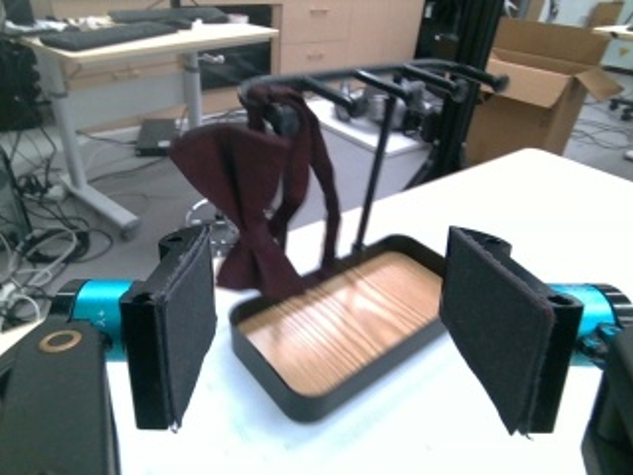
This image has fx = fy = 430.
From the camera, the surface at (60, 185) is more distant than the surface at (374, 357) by 143 centimeters.
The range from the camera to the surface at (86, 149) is 210 centimeters.
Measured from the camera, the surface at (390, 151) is 224 centimeters away.
